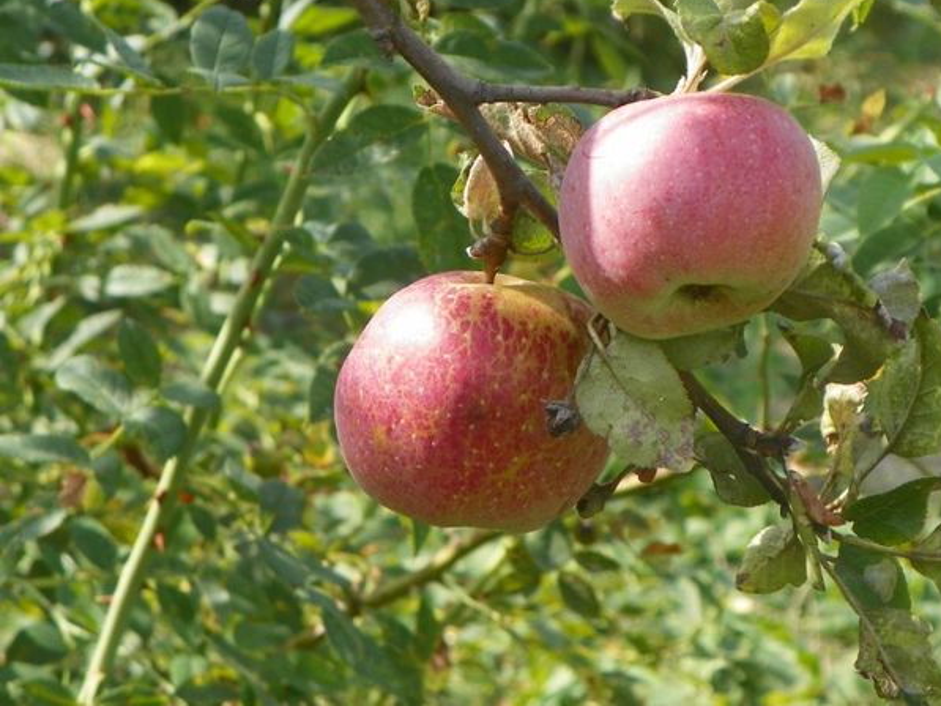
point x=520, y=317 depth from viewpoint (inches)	27.4
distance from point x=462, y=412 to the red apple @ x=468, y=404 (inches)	0.1
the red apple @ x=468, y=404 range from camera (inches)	27.2
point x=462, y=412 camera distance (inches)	27.1
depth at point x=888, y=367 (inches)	26.7
